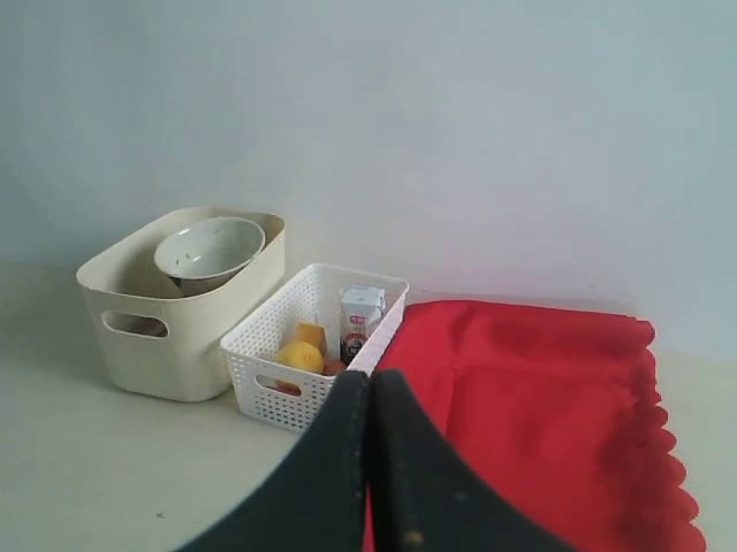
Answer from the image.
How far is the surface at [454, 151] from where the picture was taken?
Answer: 67.9 cm.
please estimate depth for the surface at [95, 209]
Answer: 88.3 cm.
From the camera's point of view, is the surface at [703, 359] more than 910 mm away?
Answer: Nope.
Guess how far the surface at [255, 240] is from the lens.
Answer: 69.8 cm.
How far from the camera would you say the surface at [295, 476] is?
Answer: 7.7 cm.
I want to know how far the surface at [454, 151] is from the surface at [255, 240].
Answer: 26.5 cm.
